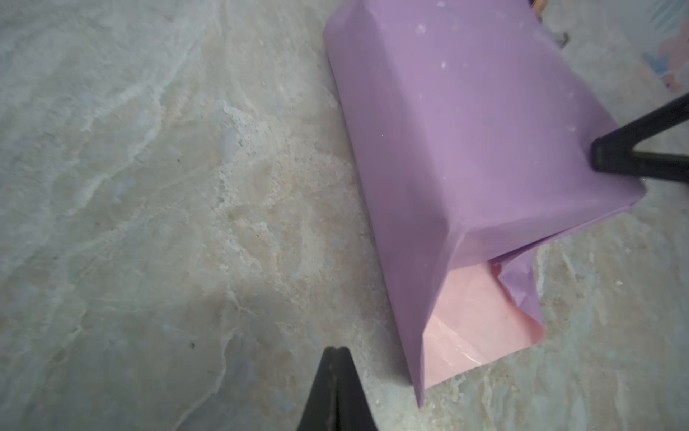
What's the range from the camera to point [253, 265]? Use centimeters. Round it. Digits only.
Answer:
14
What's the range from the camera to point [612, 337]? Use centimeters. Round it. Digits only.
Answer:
19
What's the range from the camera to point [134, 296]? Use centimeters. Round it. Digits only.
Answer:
12
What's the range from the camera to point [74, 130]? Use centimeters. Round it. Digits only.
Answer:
14
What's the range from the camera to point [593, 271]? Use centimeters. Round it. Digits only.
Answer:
21
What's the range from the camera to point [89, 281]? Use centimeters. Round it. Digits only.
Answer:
12
